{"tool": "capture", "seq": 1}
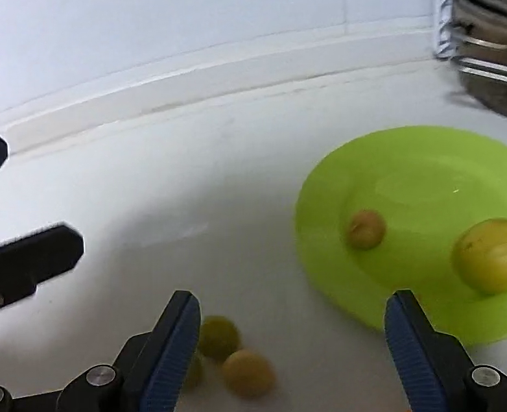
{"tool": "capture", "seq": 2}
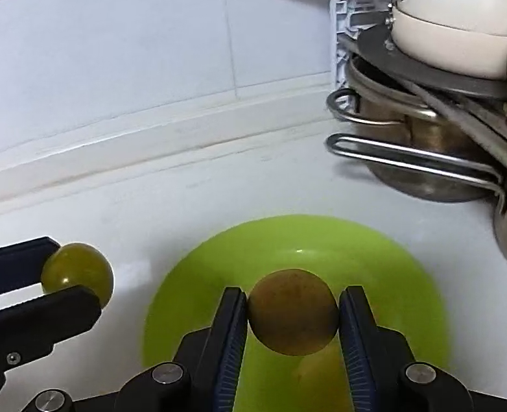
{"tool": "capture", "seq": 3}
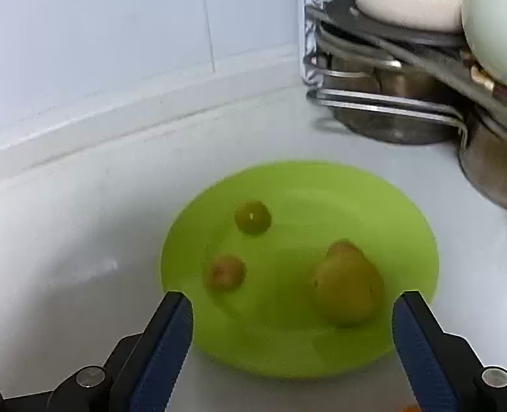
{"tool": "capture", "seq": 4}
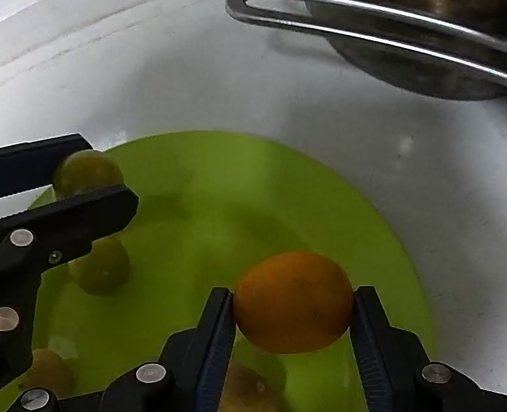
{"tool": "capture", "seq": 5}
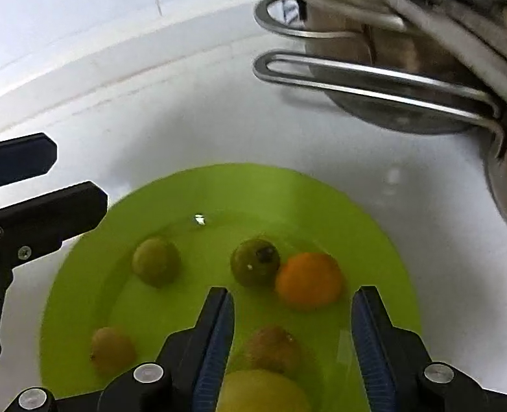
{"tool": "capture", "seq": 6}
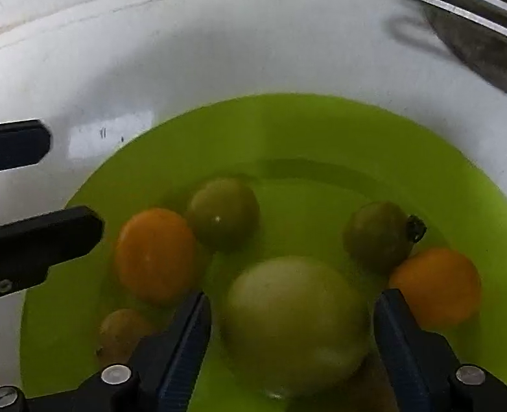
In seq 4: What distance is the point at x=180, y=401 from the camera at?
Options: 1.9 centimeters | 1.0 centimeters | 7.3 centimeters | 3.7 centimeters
7.3 centimeters
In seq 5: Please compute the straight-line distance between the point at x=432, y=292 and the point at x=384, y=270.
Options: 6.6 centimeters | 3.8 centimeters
3.8 centimeters
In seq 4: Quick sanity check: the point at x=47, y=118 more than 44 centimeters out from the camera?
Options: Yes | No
No
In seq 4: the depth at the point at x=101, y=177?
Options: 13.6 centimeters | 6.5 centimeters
13.6 centimeters
